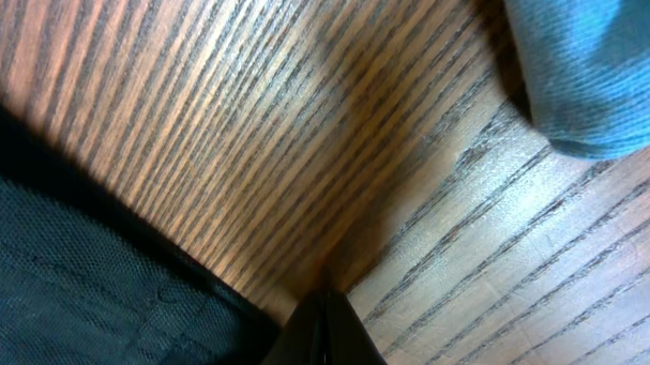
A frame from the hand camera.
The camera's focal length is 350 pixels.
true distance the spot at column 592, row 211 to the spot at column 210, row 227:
9 cm
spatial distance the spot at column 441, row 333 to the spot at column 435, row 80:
7 cm
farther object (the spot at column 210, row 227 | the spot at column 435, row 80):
the spot at column 210, row 227
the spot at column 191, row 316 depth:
10 cm
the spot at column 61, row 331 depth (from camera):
10 cm
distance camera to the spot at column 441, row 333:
10 cm
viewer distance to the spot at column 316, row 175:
8 cm
